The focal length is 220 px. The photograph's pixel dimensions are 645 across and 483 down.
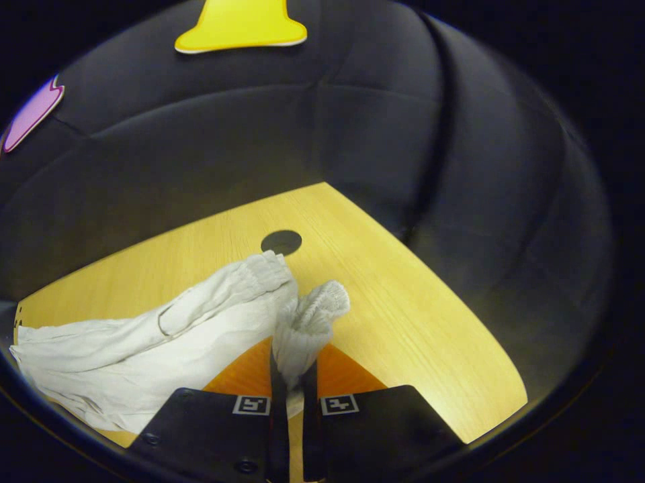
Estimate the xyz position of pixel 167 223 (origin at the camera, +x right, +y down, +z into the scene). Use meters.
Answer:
(-0.256, -0.038, 0.291)

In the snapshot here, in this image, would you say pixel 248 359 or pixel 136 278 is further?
pixel 136 278

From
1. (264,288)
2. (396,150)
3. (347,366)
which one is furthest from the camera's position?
(396,150)

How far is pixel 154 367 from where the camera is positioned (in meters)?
0.11

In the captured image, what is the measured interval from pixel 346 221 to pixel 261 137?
7.48 inches

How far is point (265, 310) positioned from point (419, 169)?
1.336 feet

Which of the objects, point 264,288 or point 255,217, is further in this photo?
point 255,217

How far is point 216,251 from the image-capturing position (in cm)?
26.8

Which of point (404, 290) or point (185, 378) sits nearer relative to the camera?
point (185, 378)

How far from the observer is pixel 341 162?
1.240ft

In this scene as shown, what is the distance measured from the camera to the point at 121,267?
23.3 cm

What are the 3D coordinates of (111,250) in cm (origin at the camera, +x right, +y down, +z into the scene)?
(-37.2, 1.5, 24.3)

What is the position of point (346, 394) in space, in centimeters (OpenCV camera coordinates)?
(1.3, 7.3, 6.9)

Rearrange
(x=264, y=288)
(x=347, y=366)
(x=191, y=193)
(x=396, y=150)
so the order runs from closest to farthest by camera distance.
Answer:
(x=347, y=366) → (x=264, y=288) → (x=191, y=193) → (x=396, y=150)

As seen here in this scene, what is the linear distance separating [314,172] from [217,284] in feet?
0.95

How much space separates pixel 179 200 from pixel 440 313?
0.39 metres

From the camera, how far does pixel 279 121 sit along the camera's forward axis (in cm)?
26.6

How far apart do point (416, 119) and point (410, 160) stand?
99 millimetres

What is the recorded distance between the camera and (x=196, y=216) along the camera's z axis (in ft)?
1.04

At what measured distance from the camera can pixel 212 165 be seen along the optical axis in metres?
0.27

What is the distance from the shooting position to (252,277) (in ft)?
0.59

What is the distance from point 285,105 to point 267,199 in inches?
7.38

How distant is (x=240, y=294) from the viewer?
172 mm
